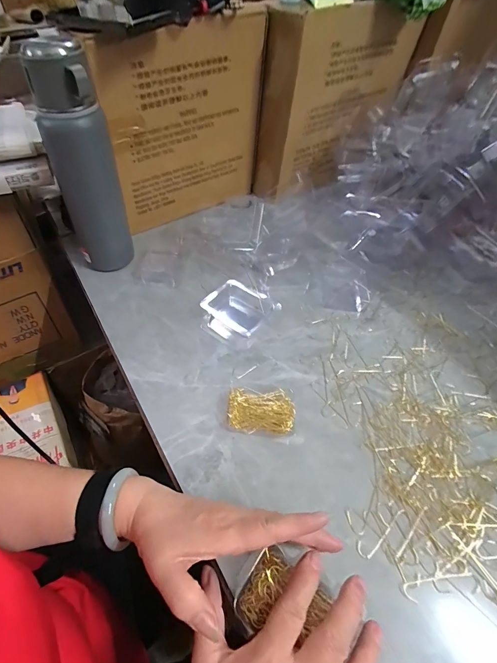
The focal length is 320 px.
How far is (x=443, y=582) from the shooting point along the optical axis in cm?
29.2

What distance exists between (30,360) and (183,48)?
68.4cm

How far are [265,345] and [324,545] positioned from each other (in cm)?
24.0

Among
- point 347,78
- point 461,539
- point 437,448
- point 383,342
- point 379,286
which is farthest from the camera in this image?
point 347,78

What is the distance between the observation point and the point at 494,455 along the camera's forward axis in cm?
37.7

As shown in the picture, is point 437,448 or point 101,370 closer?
point 437,448

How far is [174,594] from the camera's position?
0.197m

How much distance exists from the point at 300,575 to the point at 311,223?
0.489 metres

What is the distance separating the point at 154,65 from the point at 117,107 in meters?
0.078

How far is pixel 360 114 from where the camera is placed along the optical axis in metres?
0.671

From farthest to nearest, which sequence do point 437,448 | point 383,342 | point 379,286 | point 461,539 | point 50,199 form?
point 50,199 → point 379,286 → point 383,342 → point 437,448 → point 461,539

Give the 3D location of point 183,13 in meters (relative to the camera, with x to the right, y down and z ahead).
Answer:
(-0.089, -0.400, 0.415)

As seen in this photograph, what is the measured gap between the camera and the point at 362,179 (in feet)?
2.041

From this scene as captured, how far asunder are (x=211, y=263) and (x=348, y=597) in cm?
45.5

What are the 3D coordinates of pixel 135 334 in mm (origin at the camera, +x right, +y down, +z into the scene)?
(-163, 5, 433)

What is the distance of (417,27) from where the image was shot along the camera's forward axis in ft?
2.001

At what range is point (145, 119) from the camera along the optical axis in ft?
1.571

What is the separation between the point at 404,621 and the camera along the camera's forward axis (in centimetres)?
27.0

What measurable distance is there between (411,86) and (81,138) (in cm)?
55.8

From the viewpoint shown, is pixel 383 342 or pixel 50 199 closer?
pixel 383 342

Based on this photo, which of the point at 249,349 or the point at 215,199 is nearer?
the point at 249,349

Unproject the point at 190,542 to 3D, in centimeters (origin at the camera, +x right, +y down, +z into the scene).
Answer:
(-4.5, 15.6, 22.6)

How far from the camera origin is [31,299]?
1.990 feet
